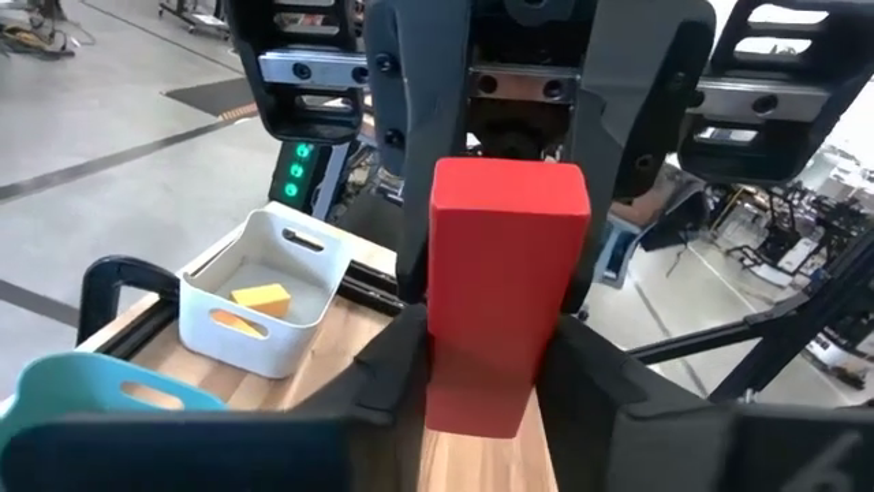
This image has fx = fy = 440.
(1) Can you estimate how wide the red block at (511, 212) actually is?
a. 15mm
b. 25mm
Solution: b
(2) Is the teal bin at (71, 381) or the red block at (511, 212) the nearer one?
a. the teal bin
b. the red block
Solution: b
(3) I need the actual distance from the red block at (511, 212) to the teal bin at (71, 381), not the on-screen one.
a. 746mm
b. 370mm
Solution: b
